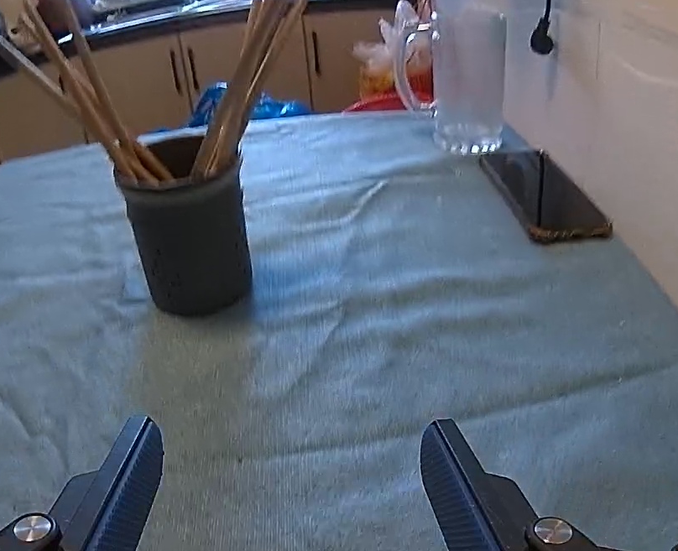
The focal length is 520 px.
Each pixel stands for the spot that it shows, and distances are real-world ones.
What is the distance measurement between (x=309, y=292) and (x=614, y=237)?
268mm

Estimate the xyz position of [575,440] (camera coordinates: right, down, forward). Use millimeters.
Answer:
(126, 85, 242)

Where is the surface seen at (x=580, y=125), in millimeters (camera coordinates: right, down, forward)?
(346, -213, 656)

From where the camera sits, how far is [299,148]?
56.9cm

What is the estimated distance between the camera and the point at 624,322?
316 millimetres

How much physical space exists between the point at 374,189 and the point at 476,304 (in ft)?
0.582

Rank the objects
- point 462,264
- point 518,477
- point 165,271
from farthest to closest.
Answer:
point 462,264, point 165,271, point 518,477

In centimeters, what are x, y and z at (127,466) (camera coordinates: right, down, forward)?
(-4.2, 3.8, 9.2)

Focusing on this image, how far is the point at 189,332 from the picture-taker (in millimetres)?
324

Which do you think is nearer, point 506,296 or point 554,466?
point 554,466

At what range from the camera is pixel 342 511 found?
219mm

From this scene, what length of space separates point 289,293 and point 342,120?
355 millimetres

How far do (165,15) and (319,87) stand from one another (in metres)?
0.552

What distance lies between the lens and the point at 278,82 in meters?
1.482

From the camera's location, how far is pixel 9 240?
43.9 centimetres

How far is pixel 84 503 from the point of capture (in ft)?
0.253

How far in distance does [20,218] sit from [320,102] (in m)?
1.191

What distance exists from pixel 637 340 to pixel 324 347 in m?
0.209

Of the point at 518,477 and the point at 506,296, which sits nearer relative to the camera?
the point at 518,477

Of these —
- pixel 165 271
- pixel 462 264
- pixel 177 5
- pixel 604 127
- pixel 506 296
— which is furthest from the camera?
pixel 177 5

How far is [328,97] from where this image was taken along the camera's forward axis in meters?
1.526

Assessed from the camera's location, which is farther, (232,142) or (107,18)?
(107,18)

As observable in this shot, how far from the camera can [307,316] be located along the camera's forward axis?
33.5 centimetres
